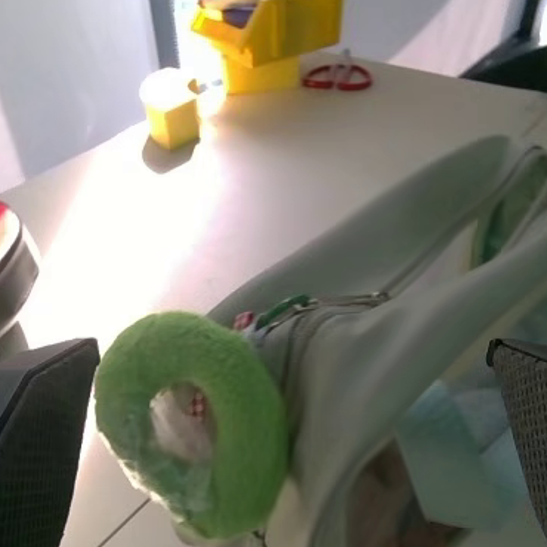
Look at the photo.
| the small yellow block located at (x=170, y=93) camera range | 62.6 centimeters |
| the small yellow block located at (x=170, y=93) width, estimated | 5.4 centimeters |
